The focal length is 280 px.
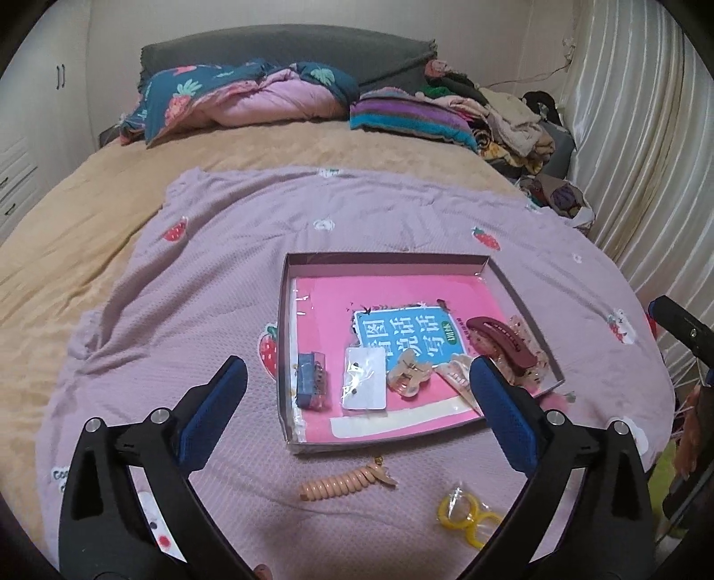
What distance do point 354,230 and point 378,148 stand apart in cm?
55.5

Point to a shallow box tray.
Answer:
[286, 312]

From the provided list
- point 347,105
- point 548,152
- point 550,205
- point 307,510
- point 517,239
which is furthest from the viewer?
point 548,152

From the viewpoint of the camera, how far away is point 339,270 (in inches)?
14.19

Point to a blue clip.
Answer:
(310, 379)

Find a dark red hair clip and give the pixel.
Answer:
[500,341]

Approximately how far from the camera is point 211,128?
94.1 cm

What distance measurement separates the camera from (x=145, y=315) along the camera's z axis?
0.25 m

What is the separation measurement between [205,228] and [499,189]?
2.694 ft

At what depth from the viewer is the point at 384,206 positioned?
517 mm

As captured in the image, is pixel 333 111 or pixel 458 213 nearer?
pixel 458 213

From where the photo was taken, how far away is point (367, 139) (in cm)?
91.9

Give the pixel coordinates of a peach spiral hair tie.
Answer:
(339,484)

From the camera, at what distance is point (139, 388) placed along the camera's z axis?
20.6cm

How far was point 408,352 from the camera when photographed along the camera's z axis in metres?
0.26

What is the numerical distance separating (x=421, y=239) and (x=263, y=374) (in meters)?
0.33

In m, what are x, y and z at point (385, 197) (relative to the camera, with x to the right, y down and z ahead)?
(0.061, -0.180, 0.548)

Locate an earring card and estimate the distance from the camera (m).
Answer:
[365, 379], 0.251 m

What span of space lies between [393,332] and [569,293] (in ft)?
1.23

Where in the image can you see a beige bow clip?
(408, 377)

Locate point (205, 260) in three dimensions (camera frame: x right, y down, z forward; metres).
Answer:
(-0.207, -0.033, 0.335)

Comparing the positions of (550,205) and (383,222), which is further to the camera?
(550,205)

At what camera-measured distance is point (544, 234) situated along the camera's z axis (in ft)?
1.87
